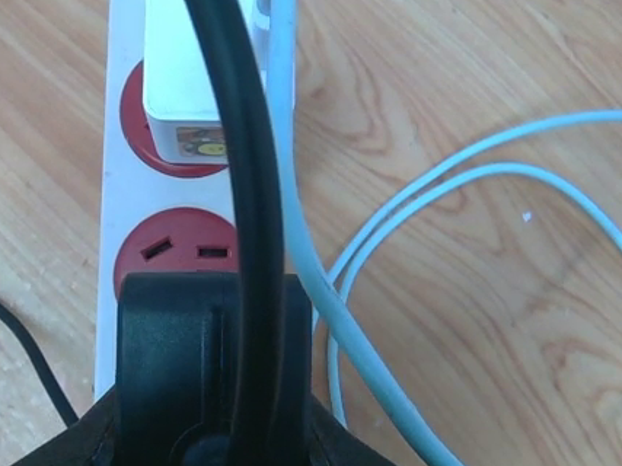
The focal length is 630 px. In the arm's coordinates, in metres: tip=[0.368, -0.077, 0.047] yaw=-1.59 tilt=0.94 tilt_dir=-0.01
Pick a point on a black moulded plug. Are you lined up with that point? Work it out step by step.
Black moulded plug: at (175, 351)
Spot straight below the gripper: (216, 391)
Offset right in the image: about -0.006 m
Offset up in the image: about 0.009 m
Image right, in the arm's axes = (cos(yaw), sin(yaw)) = (cos(-1.59), sin(-1.59)) = (-0.019, -1.000)
Image up, in the arm's axes = (-sin(yaw), cos(yaw)) = (1.000, -0.019)
Move = offset right * image right + offset up * image up = -0.006 * (-0.019, -1.000) + 0.009 * (1.000, -0.019) = (0.009, 0.006) m
Target = tip + move = (0.368, -0.077) + (0.009, 0.006) = (0.377, -0.071) m
Distance to move = sqrt(0.009^2 + 0.006^2) = 0.011 m
Lined up (within 0.02 m)? 0.011 < 0.02, so yes
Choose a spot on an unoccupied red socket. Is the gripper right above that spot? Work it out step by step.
Unoccupied red socket: at (179, 246)
Spot straight below the gripper: (216, 391)
Offset right in the image: about -0.011 m
Offset up in the image: about 0.036 m
Image right, in the arm's axes = (cos(yaw), sin(yaw)) = (cos(-1.59), sin(-1.59)) = (-0.019, -1.000)
Image up, in the arm's axes = (-sin(yaw), cos(yaw)) = (1.000, -0.019)
Move = offset right * image right + offset up * image up = -0.011 * (-0.019, -1.000) + 0.036 * (1.000, -0.019) = (0.036, 0.010) m
Target = tip + move = (0.368, -0.077) + (0.036, 0.010) = (0.404, -0.067) m
Distance to move = sqrt(0.036^2 + 0.010^2) = 0.037 m
Lined up (within 0.02 m)? 0.037 >= 0.02, so no
